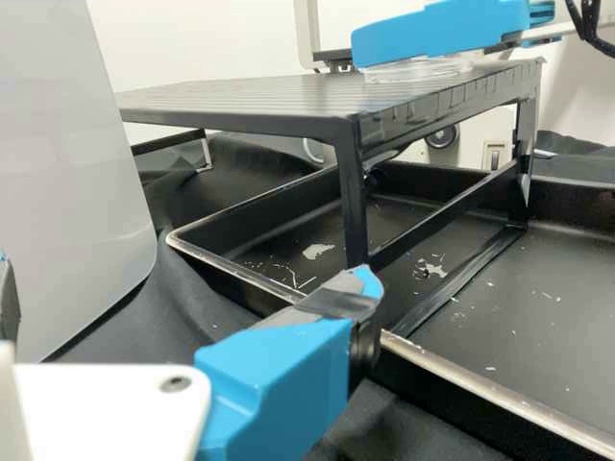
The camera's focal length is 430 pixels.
(1) Find the depth of the point at [606, 266]. Measure in m. Just the number.
Solution: 0.341
(2) Find the depth of the point at [434, 390]. Measure in m. Just the number.
Solution: 0.212
(3) Find the depth of the point at [528, 283]. Measure in m. Just the number.
Solution: 0.332
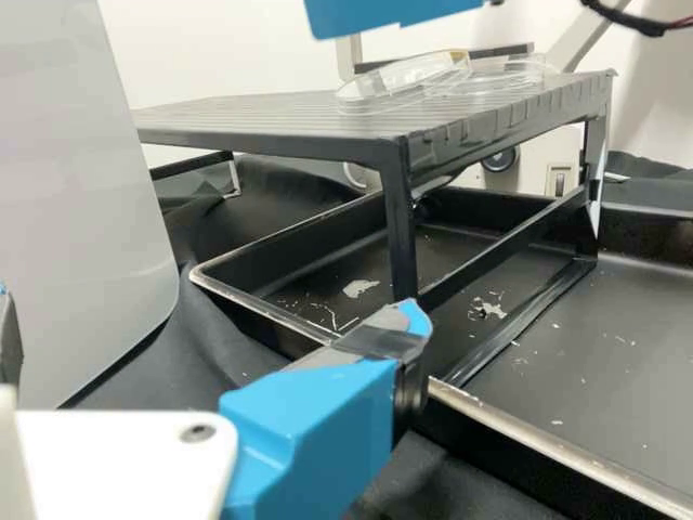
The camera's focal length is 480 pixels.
(4) Find the depth of the point at [104, 184]. Measure in m. Just the number.
Solution: 0.328
(5) Find the depth of the point at [283, 54]. Measure in m. Just the number.
Solution: 1.042
(6) Find the depth of the point at [561, 106]. Measure in m. Just the number.
Solution: 0.307
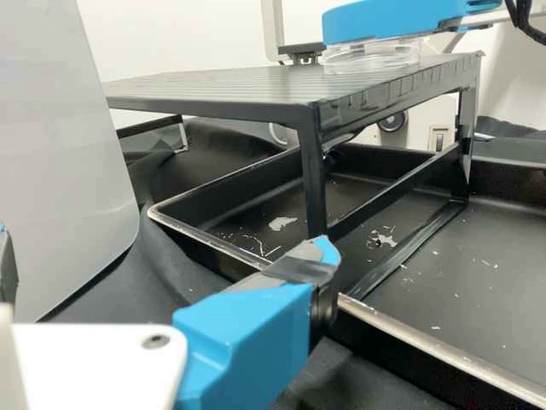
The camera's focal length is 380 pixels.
(7) Find the depth of the point at [150, 147]. Measure in m. Just the number.
Solution: 0.790
(8) Find the depth of the point at [122, 25]. Measure in m. Just the number.
Solution: 0.903
(9) Find the depth of the point at [32, 49]. Measure in m. Just the number.
Solution: 0.284
